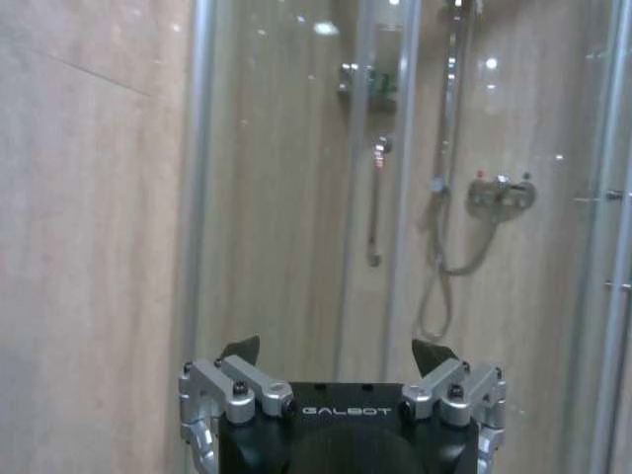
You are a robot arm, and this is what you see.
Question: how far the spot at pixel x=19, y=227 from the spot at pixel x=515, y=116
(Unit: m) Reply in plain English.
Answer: Going straight from the spot at pixel x=19, y=227 to the spot at pixel x=515, y=116 covers 1.301 meters.

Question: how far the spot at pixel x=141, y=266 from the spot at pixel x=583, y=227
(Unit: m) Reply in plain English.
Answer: Going straight from the spot at pixel x=141, y=266 to the spot at pixel x=583, y=227 covers 1.141 meters.

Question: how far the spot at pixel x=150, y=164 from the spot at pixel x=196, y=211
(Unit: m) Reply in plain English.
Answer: Going straight from the spot at pixel x=150, y=164 to the spot at pixel x=196, y=211 covers 0.111 meters.

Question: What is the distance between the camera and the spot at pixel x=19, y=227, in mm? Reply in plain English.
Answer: Measured from the camera, the spot at pixel x=19, y=227 is 463 millimeters away.

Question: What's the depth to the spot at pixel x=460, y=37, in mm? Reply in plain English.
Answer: The z-distance from the camera to the spot at pixel x=460, y=37 is 1159 millimeters.

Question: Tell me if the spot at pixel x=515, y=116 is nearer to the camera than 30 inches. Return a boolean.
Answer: false

